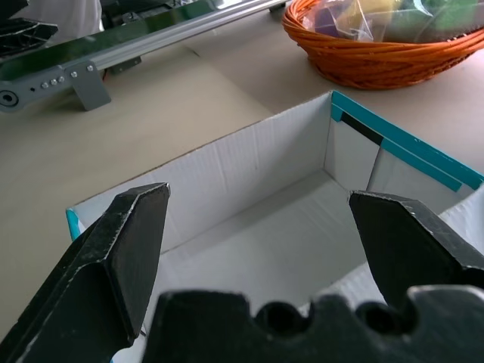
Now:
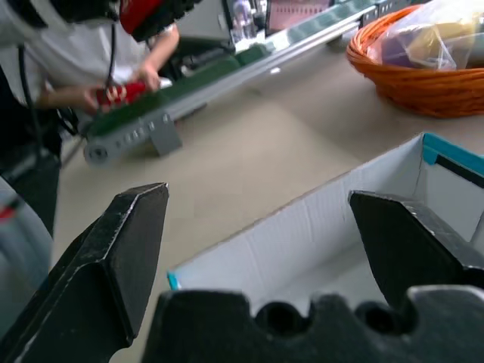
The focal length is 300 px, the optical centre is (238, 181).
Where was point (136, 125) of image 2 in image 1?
[56, 72]
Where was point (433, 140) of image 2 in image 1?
[341, 99]
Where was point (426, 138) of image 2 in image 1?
[334, 96]
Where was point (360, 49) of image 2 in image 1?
[295, 17]
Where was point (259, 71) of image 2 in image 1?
[195, 29]
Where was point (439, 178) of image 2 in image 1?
[343, 134]
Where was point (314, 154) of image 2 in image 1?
[242, 115]
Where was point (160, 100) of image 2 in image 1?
[86, 47]
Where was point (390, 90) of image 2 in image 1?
[318, 59]
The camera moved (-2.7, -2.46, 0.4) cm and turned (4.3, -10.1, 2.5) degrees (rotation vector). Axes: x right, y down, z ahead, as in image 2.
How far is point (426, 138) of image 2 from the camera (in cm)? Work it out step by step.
In image 1: (334, 96)
Lens distortion: small
With the camera's turn undone = (334, 96) rotated by (-4.3, 10.1, -2.5) degrees = (390, 109)
Parallax in x = 390 - 426 = -36 px
Pixels from centre = 390 - 238 = 152 px
Depth = (focal length × move right - pixels from centre × move ahead) / parallax = (300 × (-2.7) - 152 × 0.4) / (-36) = (-810 - 60.8) / (-36) = -870.8 / (-36) = 24.2 cm
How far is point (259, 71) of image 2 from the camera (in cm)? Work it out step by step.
In image 1: (195, 29)
Lens distortion: small
With the camera's turn undone = (195, 29) rotated by (-4.3, 10.1, -2.5) degrees = (243, 59)
Parallax in x = 243 - 259 = -16 px
Pixels from centre = 243 - 238 = 5 px
Depth = (focal length × move right - pixels from centre × move ahead) / parallax = (300 × (-2.7) - 5 × 0.4) / (-16) = (-810 - 2) / (-16) = -812 / (-16) = 50.8 cm
